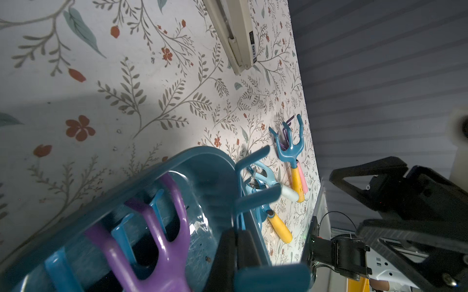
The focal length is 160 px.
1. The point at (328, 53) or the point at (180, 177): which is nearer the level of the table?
The point at (180, 177)
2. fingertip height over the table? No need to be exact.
96 mm
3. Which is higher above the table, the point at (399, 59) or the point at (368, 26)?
The point at (399, 59)
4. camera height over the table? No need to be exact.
160 mm
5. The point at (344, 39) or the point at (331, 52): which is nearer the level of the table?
The point at (331, 52)
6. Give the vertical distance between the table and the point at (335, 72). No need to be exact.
93 mm
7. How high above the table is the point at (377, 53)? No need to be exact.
201 mm
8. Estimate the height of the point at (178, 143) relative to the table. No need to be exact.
0 mm
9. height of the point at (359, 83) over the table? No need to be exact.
153 mm
